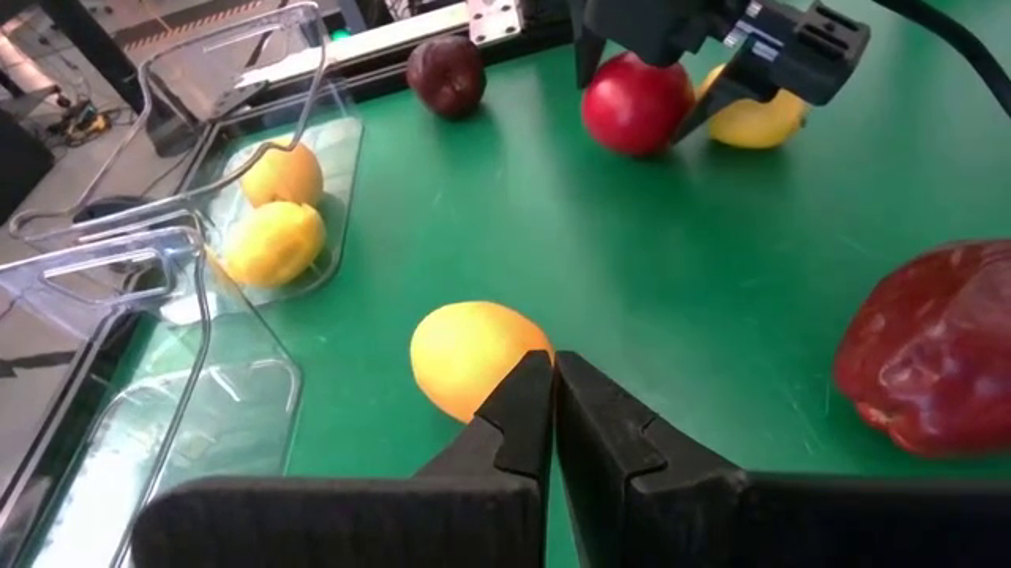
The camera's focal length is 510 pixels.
Using a depth slice that isolates whichever of the dark red apple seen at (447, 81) and the lemon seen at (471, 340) is nearer, would the slice exclude the lemon?
no
Suppose two grippers wait at opposite side edges of the image. Which one, right or left, has the shorter reach to the orange-yellow fruit seen at (281, 179)?
left
If you trim the photo inward from its left edge, which gets cut off first, the lemon or the red tomato seen at (640, 95)?
the lemon
From the camera's viewpoint, should the red tomato seen at (640, 95) be moved right or left to close the sideways gap to the dark red apple?
left
From which side of the photo should a sideways-moving cover start so that the orange-yellow fruit seen at (281, 179) stays visible longer than the lemon, left or right?
right
If the lemon is ranked as more distant from the camera than the dark red apple, is that ranking wrong or correct?
wrong
